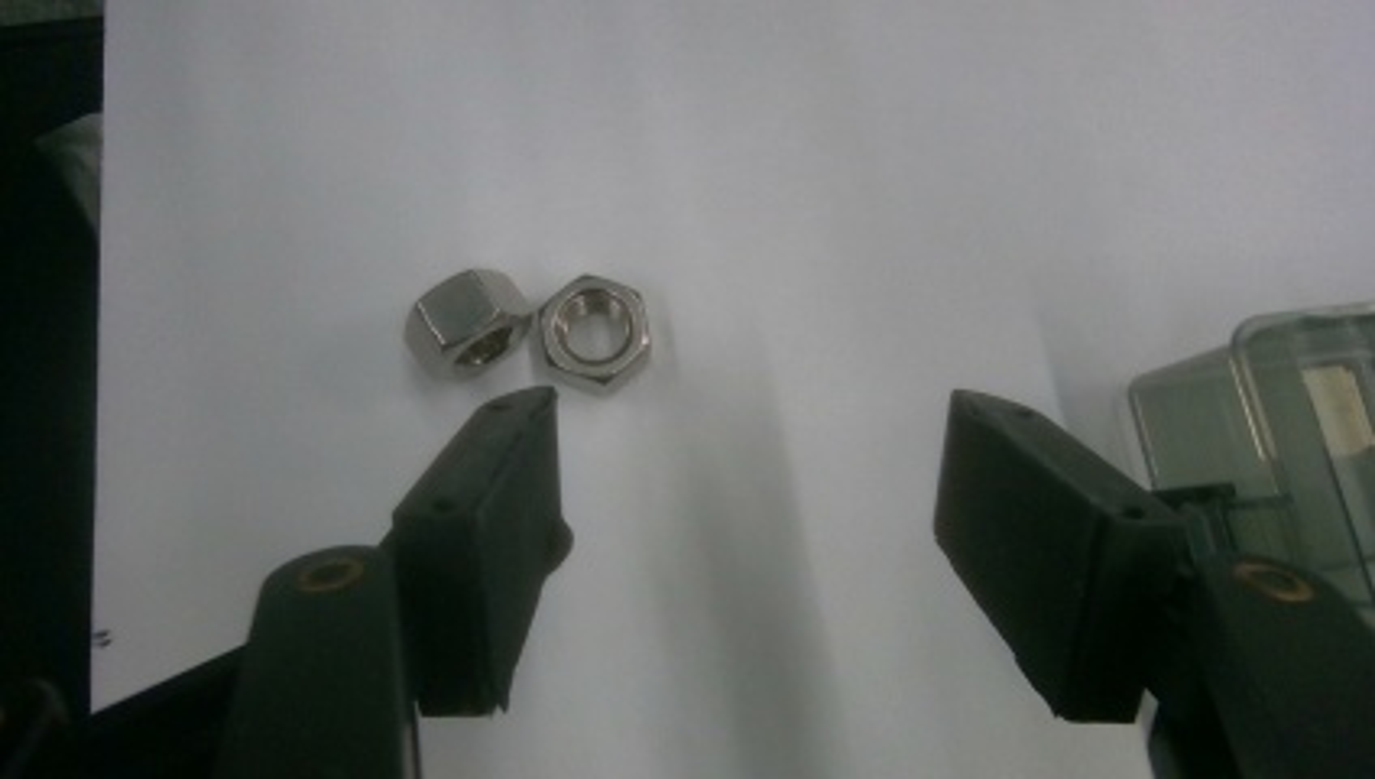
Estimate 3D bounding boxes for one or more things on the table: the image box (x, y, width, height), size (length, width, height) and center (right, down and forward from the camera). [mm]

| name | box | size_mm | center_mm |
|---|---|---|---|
| silver hex nut | [405, 269, 127, 108] | [22, 13, 20] | [-42, -12, 136] |

